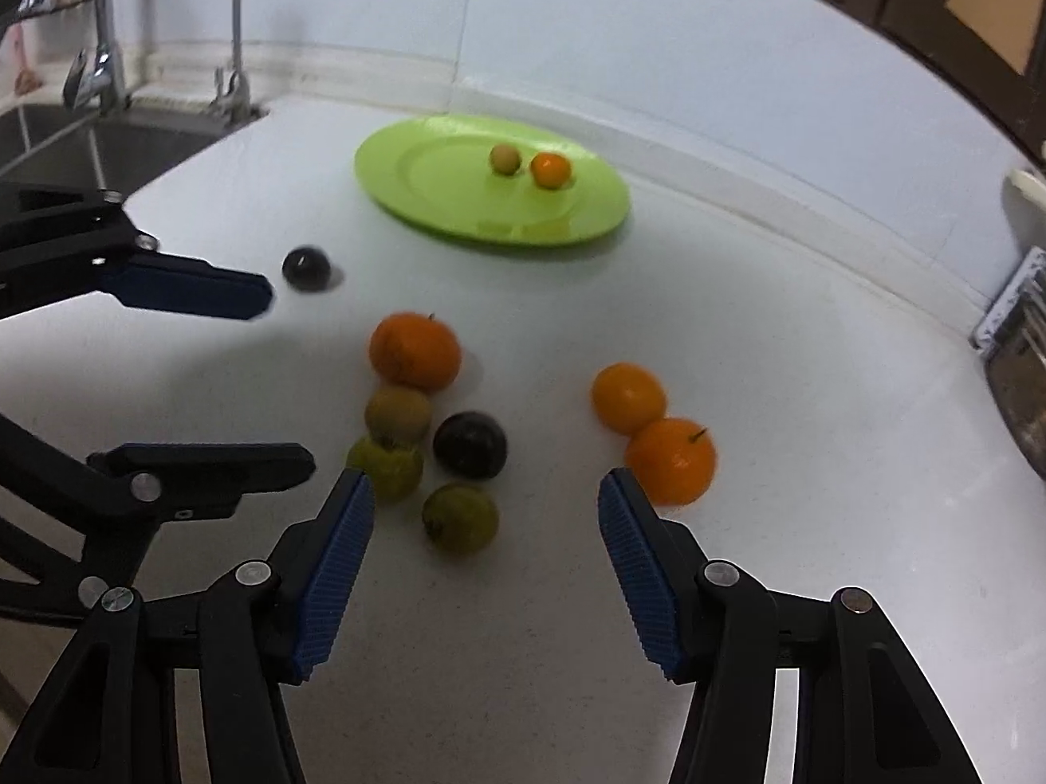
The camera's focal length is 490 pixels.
- If the column index for the dark fruit at (468, 443) were accidentally copied from the orange at (671, 457), would it be too small or too large, with columns numbered left to right?
= too large
- Measuring how far the dark fruit at (468, 443) is from the orange at (671, 457), with the tape's end hooked on the orange at (671, 457), which way does the tape run across the photo: left or right?
= left
